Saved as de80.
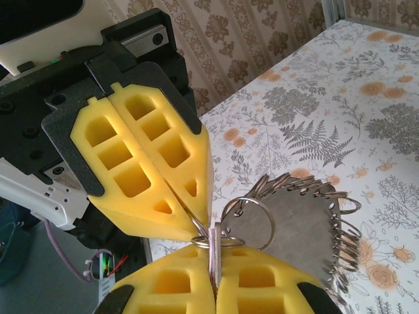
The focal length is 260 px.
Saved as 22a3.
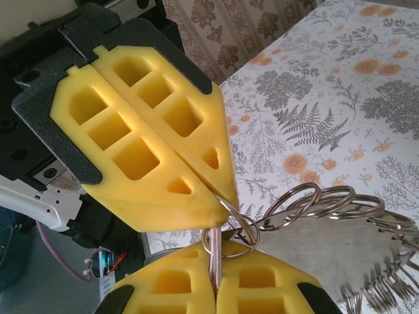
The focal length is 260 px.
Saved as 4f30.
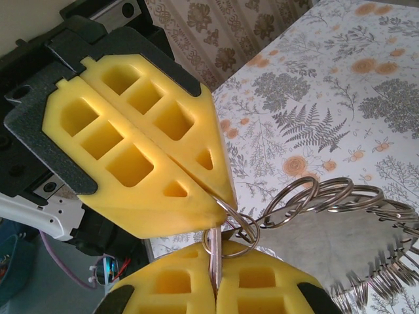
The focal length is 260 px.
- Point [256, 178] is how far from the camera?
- Approx. 0.475 m
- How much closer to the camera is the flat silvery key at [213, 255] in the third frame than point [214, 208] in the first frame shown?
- 0.430 m
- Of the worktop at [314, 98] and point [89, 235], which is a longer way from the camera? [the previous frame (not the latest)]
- The worktop at [314, 98]
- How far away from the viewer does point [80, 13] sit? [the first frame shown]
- Approx. 0.107 m
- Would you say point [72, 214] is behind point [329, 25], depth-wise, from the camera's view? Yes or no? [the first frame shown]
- No
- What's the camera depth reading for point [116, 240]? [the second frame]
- Approx. 0.495 m
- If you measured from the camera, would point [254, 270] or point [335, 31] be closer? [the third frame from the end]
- Point [254, 270]
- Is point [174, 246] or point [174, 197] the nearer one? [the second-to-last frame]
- Point [174, 197]
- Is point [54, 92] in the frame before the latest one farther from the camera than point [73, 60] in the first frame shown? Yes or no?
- No
